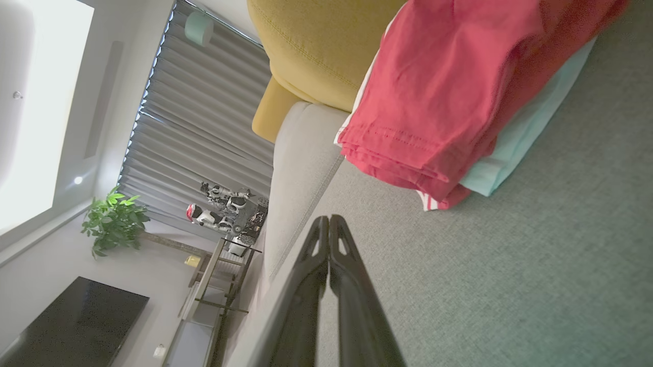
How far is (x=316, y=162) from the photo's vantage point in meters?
0.695

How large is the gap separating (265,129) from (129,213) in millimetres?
1982

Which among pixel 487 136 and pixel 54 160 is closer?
pixel 487 136

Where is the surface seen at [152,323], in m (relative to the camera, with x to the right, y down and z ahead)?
(-1.797, 1.239, 2.534)

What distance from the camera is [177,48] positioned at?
3.156 metres

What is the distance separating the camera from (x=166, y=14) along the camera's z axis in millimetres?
2968

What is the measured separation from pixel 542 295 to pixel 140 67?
4.335m

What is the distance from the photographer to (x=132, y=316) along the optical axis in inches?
95.48

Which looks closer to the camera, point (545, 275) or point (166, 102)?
point (545, 275)

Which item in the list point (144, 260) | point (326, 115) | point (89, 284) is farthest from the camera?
point (144, 260)

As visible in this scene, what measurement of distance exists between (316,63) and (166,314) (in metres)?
3.152

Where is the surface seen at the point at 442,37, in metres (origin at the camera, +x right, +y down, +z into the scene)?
(0.080, -0.115, 0.170)

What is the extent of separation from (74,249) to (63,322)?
3.501ft

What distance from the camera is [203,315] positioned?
2584 millimetres

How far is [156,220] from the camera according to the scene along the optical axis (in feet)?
12.938

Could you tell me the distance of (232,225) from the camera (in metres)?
3.583

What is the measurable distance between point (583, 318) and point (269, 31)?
590 mm

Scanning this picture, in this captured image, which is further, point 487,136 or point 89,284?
point 89,284

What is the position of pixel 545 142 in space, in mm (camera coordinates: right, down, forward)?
(128, -36, 143)

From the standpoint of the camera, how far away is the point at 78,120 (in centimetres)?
276.2

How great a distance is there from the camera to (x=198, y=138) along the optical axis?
3.616 m

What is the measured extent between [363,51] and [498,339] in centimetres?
51.5

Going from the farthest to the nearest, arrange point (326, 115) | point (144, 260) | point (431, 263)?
point (144, 260), point (326, 115), point (431, 263)
